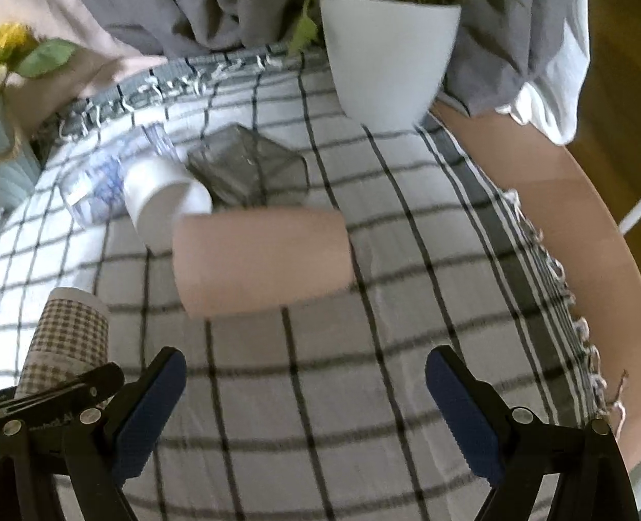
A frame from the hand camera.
Check: the houndstooth cup seen at (x=68, y=340) nearer than 0.11 m to camera? Reply YES or NO.
NO
The pink cup seen at (x=263, y=258) or the white cup seen at (x=165, y=197): which one is farther away from the camera?
Looks like the white cup.
From this vantage point, how far off is the white plant pot seen at (x=386, y=63), in m?
Estimated at 0.245 m.
What depth would a depth sensor at the camera report for the spot at pixel (x=196, y=422), in m?
The camera is 0.187 m from the spot at pixel (x=196, y=422).
For the log: distance between the spot at pixel (x=166, y=237) and the houndstooth cup seen at (x=68, y=340), in m?
0.126 m
Is the spot at pixel (x=451, y=13) at a shallower depth than the spot at pixel (x=107, y=164)? Reply YES or NO.
YES
So how far away from us is the spot at pixel (x=353, y=249) in this picture, in m?
Maybe 0.251 m.
Camera-to-spot at pixel (x=326, y=412) range, in m?
About 0.191 m from the camera.
